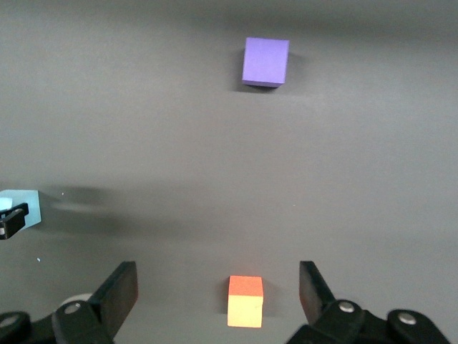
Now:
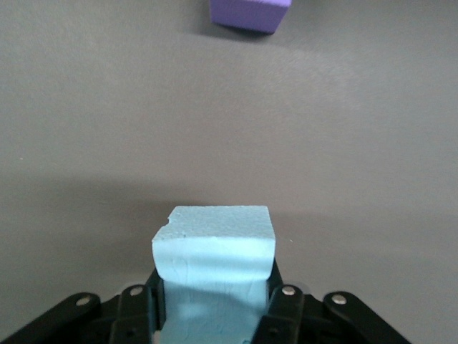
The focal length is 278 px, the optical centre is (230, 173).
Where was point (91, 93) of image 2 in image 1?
[176, 127]
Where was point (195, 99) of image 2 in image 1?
[234, 127]
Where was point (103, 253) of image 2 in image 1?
[184, 216]
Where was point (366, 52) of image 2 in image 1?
[335, 94]
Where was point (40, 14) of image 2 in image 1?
[149, 86]
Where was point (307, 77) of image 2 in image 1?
[299, 111]
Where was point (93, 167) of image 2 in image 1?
[178, 167]
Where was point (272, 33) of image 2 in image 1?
[277, 87]
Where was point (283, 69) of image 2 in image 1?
[284, 107]
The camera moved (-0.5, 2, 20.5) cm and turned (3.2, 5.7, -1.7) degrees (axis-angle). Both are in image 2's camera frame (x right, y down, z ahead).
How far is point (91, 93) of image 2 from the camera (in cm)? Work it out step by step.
Same point in image 1: (176, 127)
Lens distortion: small
With the camera's turn undone = (176, 127) rotated by (-3.2, -5.7, 1.7) degrees = (148, 140)
Parallax in x = 148 - 91 = 57 px
Pixels from centre = 148 - 230 = -82 px
Depth = (focal length · move right - pixels from centre · move ahead) / parallax = (278 · (-0.5) - (-82) · 20.5) / 57 = (-139 - (-1681)) / 57 = 1542 / 57 = 27.1 cm
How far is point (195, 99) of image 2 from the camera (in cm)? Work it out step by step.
Same point in image 1: (234, 127)
Lens distortion: small
With the camera's turn undone = (234, 127) rotated by (-3.2, -5.7, 1.7) degrees = (207, 142)
Parallax in y = 142 - 99 = 43 px
Pixels from centre = 142 - 173 = -31 px
Depth = (focal length · move down - pixels from centre · move ahead) / parallax = (278 · 2 - (-31) · 20.5) / 43 = (556 - (-635.5)) / 43 = 1191.5 / 43 = 27.7 cm
